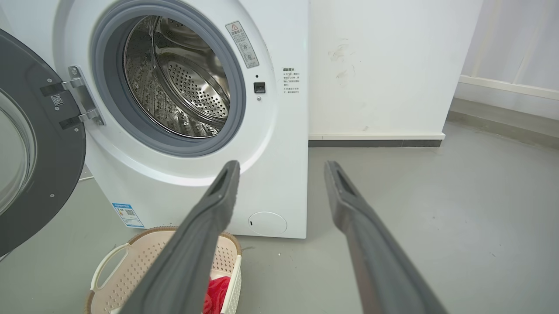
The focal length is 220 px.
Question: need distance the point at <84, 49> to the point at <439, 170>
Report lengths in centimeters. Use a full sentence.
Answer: The actual distance between the point at <84, 49> and the point at <439, 170> is close to 125.5cm.

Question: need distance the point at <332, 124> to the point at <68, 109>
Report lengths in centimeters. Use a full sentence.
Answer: The actual distance between the point at <332, 124> and the point at <68, 109> is close to 95.8cm.

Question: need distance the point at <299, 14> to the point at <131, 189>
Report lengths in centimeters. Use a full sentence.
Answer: The actual distance between the point at <299, 14> and the point at <131, 189> is close to 62.8cm.

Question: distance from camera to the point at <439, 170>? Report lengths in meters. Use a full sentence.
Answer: The z-distance from the camera to the point at <439, 170> is 0.931m.

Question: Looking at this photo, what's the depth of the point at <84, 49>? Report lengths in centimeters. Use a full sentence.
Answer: The camera is separated from the point at <84, 49> by 43.9cm.

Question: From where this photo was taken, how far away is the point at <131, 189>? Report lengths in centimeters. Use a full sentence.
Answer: The distance between the lens and the point at <131, 189> is 62.2cm.

